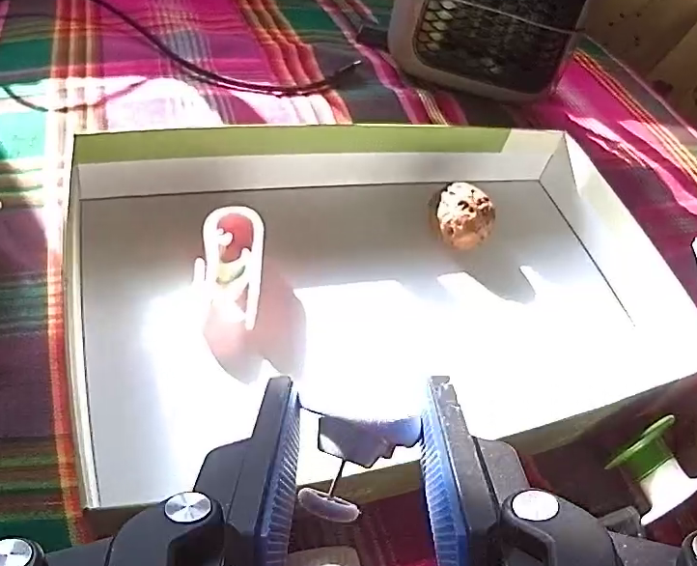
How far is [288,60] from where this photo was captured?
0.34 meters

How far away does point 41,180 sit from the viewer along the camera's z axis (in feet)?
0.76

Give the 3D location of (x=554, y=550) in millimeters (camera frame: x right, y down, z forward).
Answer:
(26, 35, 68)

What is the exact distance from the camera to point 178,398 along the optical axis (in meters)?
0.19

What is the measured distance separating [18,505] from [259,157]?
6.43 inches

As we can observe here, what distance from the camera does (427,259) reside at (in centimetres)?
25.5

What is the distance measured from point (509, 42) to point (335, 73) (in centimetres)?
10.6

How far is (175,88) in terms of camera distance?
0.950 feet

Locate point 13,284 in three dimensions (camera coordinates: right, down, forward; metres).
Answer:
(-0.125, 0.002, 0.198)

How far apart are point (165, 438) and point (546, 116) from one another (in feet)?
1.04

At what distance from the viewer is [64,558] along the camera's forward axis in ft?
0.23

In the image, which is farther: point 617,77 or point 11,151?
point 617,77

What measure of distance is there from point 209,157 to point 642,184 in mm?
275

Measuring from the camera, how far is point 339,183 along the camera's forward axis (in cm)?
26.9

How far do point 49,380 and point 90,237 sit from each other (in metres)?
0.06

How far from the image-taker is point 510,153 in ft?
0.95

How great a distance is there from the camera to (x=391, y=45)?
346mm

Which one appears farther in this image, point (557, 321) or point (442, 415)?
point (557, 321)

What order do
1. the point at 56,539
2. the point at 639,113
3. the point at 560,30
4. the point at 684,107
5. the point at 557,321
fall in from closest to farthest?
the point at 56,539
the point at 557,321
the point at 560,30
the point at 639,113
the point at 684,107

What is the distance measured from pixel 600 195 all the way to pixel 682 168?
17.3cm

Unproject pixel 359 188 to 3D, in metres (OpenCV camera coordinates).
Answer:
(0.005, -0.043, 0.272)

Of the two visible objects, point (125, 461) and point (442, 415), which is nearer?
point (442, 415)

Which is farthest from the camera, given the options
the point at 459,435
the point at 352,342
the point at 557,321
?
the point at 557,321
